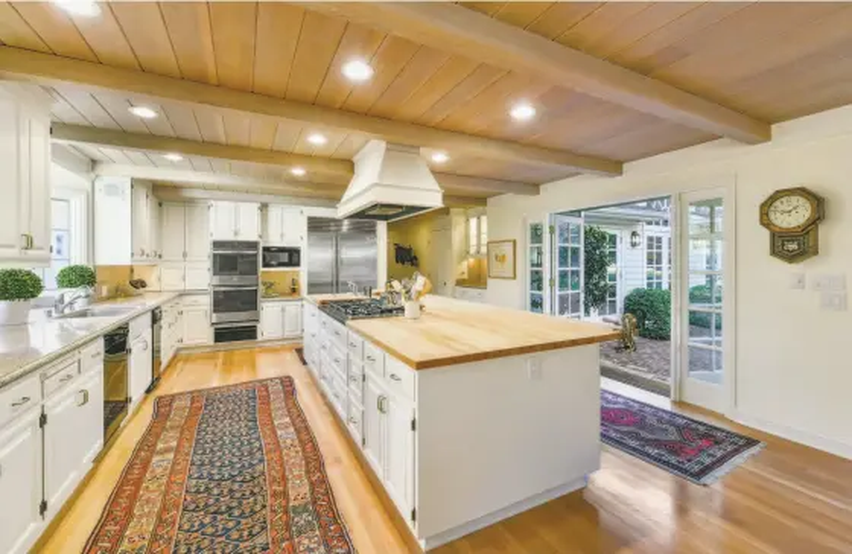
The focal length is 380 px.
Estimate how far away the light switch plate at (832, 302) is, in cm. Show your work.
Opposite edges: (820, 301), (847, 301)
True span ≈ 18.6 cm
Span in pixels = 847 − 820 = 27 px
Distance from the camera = focal length × true span ÷ span in pixels = 380 × 18.6 ÷ 27 = 261.8 cm
